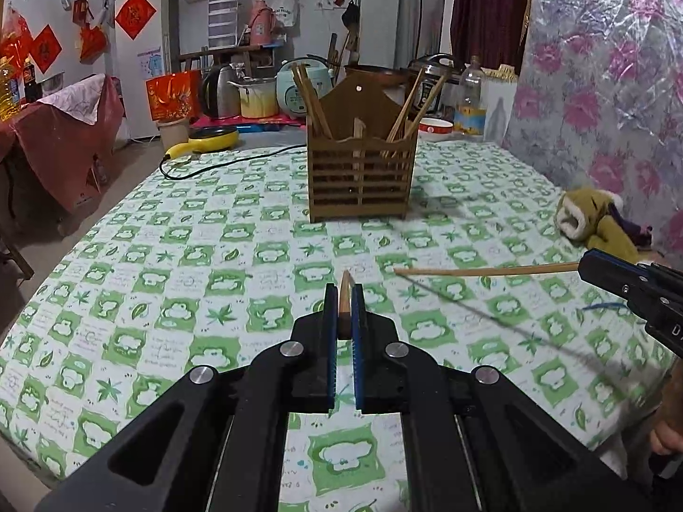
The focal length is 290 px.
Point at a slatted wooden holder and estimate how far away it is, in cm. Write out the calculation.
Location: (357, 177)
Endpoints: (307, 147), (416, 145)
Size in the image = √((416 - 307)² + (147 - 145)²) = 109 px
Actual size ≈ 14.3 cm
Distance = focal length · actual size / size in the image = 290 · 14.3 / 109 = 38.0 cm
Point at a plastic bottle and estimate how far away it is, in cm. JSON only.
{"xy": [470, 111], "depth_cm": 82.7}
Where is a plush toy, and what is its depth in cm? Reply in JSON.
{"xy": [585, 219], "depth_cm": 32.9}
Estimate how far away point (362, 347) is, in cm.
8.1
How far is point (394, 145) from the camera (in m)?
0.367
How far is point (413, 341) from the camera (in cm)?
23.1
